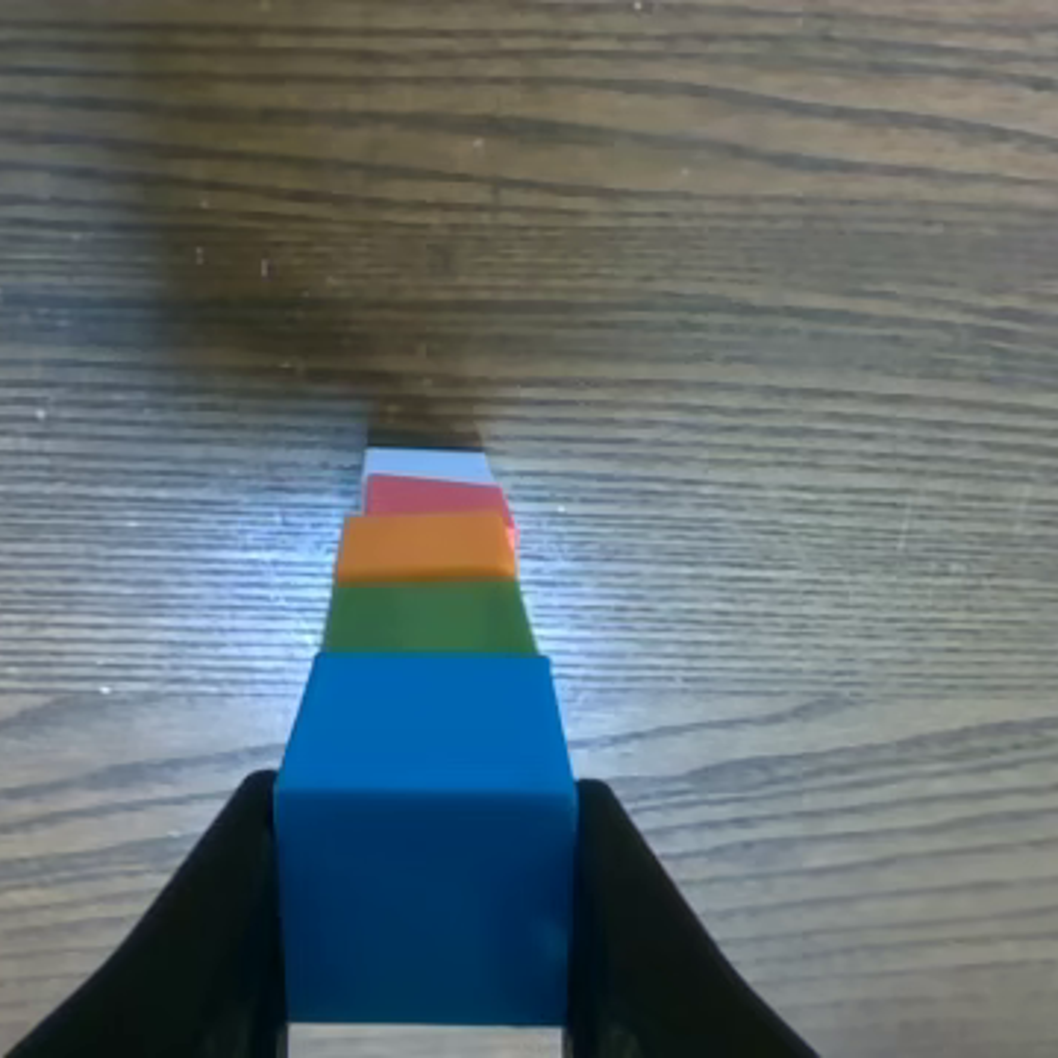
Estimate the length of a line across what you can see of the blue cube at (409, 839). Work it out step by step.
True span ≈ 2.5 cm
Edge pixels: (277, 839), (574, 839)
Apparent span = 574 − 277 = 297 px
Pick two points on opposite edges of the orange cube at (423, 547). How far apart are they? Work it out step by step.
True span ≈ 2.4 cm
Edge pixels: (338, 550), (508, 545)
Apparent span = √((508 − 338)² + (550 − 545)²) = 170 px
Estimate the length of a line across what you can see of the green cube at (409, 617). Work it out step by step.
True span ≈ 2.3 cm
Edge pixels: (330, 617), (527, 617)
Apparent span = 527 − 330 = 197 px
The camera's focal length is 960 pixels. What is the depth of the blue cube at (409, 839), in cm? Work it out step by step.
Distance from the camera = focal length × true span / apparent span = 960 × 2.5 / 297 = 8.1 cm
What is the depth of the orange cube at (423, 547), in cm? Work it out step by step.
Distance from the camera = focal length × true span / apparent span = 960 × 2.4 / 170 = 13.6 cm
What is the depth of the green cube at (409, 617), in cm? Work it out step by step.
Distance from the camera = focal length × true span / apparent span = 960 × 2.3 / 197 = 11.2 cm
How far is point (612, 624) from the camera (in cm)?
22.1
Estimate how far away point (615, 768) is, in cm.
23.3
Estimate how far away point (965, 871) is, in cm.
24.5
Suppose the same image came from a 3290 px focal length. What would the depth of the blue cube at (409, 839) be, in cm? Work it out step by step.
Distance from the camera = focal length × true span / apparent span = 3290 × 2.5 / 297 = 27.7 cm
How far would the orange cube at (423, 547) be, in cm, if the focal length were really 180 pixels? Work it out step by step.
Distance from the camera = focal length × true span / apparent span = 180 × 2.4 / 170 = 2.5 cm
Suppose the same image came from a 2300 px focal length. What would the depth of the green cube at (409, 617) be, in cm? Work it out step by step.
Distance from the camera = focal length × true span / apparent span = 2300 × 2.3 / 197 = 26.9 cm
